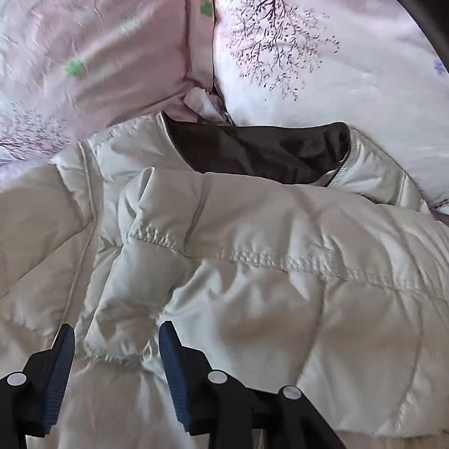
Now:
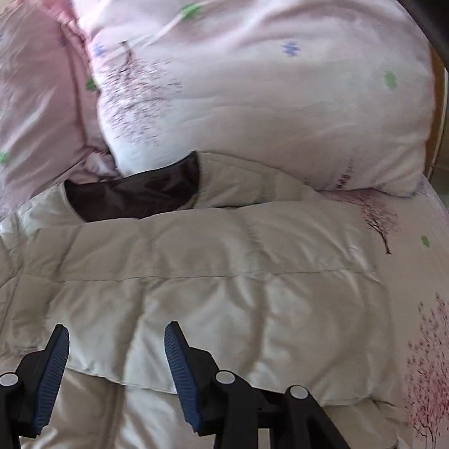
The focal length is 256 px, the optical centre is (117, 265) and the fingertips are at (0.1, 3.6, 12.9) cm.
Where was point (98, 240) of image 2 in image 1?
[244, 202]
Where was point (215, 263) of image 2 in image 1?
[383, 270]
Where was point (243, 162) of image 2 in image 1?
[382, 154]
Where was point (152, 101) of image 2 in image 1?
[301, 49]
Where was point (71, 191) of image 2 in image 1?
[172, 127]
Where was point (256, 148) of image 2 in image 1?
[394, 144]
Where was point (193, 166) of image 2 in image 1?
[337, 139]
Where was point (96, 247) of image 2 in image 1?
[242, 212]
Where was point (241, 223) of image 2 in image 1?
[392, 224]
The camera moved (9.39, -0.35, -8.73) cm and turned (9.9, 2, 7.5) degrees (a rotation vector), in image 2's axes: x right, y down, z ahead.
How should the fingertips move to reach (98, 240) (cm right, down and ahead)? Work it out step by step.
Match in image 1: (244, 202)
Lens distortion: noticeable, but triangulation still works here
Corrected for the turn = (244, 202) rotated by (-9.9, -2, -7.5) degrees = (223, 233)
Shift in x = 223 - 98 = 125 px
Pixels from centre = 223 - 117 = 106 px
Depth = (focal length * move right - pixels from centre * move ahead) / shift = (256 * 9.39 - 106 * (-8.73)) / 125 = (2403.84 - (-925.38)) / 125 = 3329.22 / 125 = 26.6 cm
Right of the camera = (x - centre x) * depth / focal length = (98 - 117) * 26.6 / 256 = -2.0 cm
Down from the camera = (y - centre y) * depth / focal length = (240 - 265) * 26.6 / 256 = -2.6 cm
Offset = (right, down, depth) - fingertips = (-2.0, -2.6, 26.6) - (0.1, 3.6, 12.9) = (-2.1, -6.2, 13.7) cm
If I closed now, would that point be between the fingertips? no
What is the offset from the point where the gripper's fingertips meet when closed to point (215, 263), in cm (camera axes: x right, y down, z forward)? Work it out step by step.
Match in image 1: (383, 270)
Lens distortion: too large to triangulate
Depth by eye: about 20.1 cm
Right of the camera: about 8.1 cm
Down from the camera: about -0.1 cm
Offset = (right, down, depth) - fingertips = (8.1, -0.1, 20.1) - (0.1, 3.6, 12.9) = (8.0, -3.7, 7.2) cm
If I closed now, would that point be between the fingertips? no
